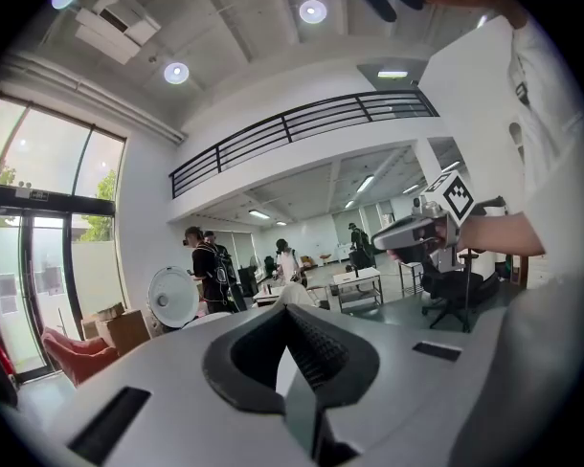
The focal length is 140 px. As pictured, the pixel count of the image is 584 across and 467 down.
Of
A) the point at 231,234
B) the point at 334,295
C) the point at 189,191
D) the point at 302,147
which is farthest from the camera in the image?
the point at 231,234

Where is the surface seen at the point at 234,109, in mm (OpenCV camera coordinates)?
(-1291, -2868, 2559)

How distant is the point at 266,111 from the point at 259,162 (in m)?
1.37

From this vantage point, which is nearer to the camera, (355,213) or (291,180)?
(291,180)

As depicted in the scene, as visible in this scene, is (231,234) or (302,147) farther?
(231,234)

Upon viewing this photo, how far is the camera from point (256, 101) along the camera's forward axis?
2456mm

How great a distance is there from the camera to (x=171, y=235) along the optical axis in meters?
2.73

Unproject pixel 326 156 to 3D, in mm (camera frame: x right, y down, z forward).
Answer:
(537, -1163, 2012)

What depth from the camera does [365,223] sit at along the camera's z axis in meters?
5.47

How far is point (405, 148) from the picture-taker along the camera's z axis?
2455mm

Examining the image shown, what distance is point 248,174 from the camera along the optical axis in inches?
88.77

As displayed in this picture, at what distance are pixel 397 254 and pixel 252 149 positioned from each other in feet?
9.53

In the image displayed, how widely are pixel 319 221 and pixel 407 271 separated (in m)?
3.47

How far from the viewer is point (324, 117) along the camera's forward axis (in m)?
2.20

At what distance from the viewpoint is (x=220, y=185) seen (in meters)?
2.37

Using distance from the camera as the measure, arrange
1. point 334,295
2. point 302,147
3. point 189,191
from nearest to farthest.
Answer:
point 302,147 < point 189,191 < point 334,295

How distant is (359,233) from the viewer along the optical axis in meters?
3.99

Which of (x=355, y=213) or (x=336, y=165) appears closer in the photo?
(x=336, y=165)

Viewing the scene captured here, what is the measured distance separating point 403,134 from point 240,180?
283.3 cm

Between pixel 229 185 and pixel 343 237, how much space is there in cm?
466.3

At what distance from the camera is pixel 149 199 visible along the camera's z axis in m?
2.29

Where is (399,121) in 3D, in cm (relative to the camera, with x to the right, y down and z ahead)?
(183.0, -187.2, 175.2)

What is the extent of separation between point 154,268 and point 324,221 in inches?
214.15
